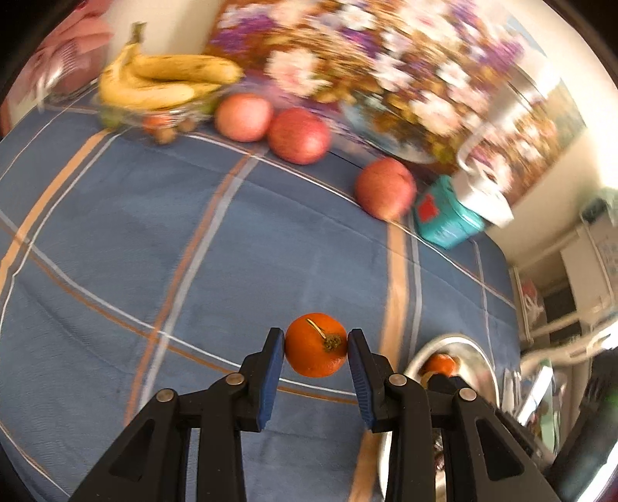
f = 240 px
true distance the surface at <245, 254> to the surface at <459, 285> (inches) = 12
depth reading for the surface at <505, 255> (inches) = 19
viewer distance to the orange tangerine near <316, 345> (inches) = 4
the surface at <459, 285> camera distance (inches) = 12
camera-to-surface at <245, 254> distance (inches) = 8
